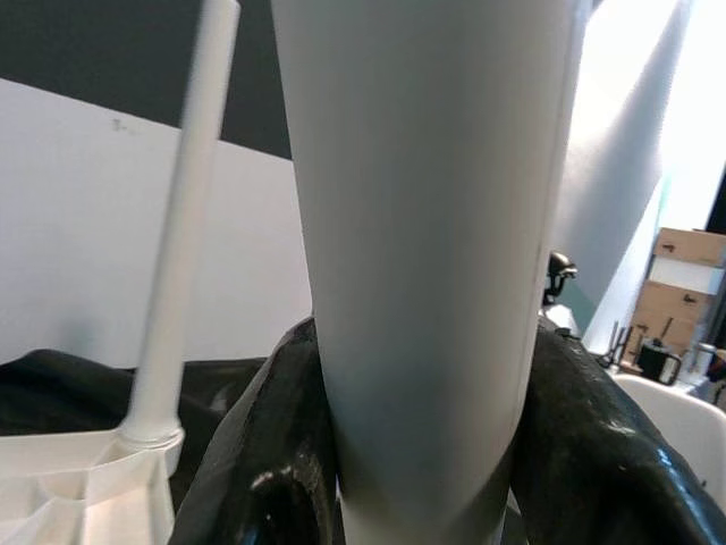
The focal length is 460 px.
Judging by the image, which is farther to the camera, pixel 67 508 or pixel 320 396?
pixel 67 508

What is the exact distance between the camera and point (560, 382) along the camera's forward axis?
0.212 ft

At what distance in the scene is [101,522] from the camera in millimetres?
304

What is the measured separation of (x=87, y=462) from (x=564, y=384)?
1.260 feet

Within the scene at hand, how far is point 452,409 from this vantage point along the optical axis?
0.059 meters

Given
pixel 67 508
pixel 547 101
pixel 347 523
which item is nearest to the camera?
pixel 547 101

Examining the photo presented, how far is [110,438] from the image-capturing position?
355mm

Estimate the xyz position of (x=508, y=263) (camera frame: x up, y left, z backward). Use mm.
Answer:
(1, -17, -55)

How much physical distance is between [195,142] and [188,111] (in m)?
0.022

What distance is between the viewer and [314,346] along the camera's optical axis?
0.239ft

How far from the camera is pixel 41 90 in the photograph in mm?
443

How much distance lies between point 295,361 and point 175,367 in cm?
34.4

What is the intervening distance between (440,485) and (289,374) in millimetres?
27

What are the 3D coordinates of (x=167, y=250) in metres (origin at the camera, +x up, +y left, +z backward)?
(0.018, 0.156, -0.351)

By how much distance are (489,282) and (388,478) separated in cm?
3.3

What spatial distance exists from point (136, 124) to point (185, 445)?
352mm

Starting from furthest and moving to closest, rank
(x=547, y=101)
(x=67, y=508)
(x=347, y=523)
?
(x=67, y=508) > (x=347, y=523) > (x=547, y=101)

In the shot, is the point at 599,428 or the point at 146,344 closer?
the point at 599,428

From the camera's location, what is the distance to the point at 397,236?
0.175 ft

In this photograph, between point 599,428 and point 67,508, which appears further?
point 67,508

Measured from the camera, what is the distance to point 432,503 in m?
0.066

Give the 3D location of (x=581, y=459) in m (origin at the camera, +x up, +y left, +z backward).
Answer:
(-0.023, -0.026, -0.056)

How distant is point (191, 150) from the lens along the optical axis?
0.343 meters
